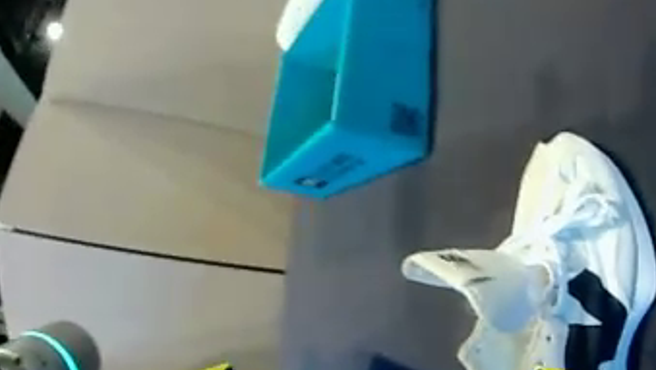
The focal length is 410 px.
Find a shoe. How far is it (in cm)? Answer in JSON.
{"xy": [573, 272], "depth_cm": 24.7}
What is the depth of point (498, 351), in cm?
25.8
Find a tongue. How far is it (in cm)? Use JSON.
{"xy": [504, 289], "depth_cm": 21.1}
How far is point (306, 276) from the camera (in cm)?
87.4
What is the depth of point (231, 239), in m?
1.690
